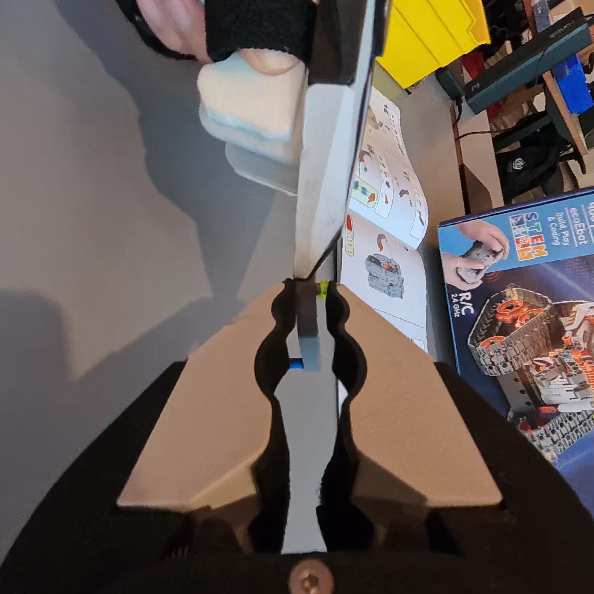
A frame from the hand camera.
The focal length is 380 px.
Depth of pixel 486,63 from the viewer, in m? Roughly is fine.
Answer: 3.07 metres
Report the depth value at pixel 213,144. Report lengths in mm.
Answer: 246 millimetres
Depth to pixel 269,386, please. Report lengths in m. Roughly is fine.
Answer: 0.10 metres
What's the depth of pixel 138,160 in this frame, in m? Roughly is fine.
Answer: 0.21 metres
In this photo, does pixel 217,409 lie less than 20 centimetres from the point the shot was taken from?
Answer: yep
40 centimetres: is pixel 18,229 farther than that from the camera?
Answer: nope
